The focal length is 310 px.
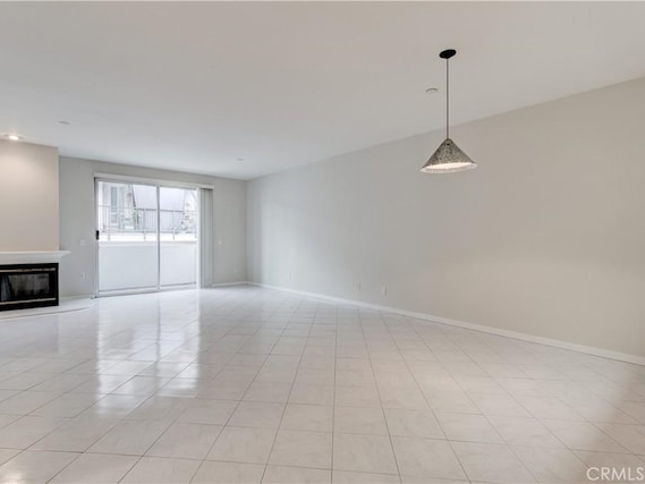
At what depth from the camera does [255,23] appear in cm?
230

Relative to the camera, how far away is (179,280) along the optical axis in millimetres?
8388

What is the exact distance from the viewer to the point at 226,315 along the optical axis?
504cm

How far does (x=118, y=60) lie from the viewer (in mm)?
2722

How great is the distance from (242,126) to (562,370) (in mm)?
4648

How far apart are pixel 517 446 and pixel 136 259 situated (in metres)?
8.08

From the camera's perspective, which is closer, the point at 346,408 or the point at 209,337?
the point at 346,408

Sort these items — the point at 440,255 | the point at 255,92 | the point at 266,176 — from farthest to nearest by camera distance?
the point at 266,176, the point at 440,255, the point at 255,92

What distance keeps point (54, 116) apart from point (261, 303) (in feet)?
13.8

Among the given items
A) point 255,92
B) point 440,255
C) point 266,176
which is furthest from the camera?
point 266,176

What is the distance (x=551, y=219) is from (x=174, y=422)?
14.1 ft

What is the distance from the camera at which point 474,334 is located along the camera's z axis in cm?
418

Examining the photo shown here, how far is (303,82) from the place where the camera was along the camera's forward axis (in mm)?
3202

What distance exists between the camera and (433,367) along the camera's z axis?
3116 millimetres

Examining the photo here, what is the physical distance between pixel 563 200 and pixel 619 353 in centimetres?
168

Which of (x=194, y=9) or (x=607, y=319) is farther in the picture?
(x=607, y=319)

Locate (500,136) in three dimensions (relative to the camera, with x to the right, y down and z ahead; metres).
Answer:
(2.27, -1.35, 4.16)

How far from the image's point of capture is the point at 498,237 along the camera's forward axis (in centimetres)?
419

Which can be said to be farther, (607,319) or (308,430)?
(607,319)

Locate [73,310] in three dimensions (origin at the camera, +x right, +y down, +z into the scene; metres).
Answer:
(-4.30, 1.17, 5.20)

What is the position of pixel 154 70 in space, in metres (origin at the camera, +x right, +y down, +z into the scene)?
(-1.60, -1.63, 2.91)

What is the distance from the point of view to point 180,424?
2.06 metres

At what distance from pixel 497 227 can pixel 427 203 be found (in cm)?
102
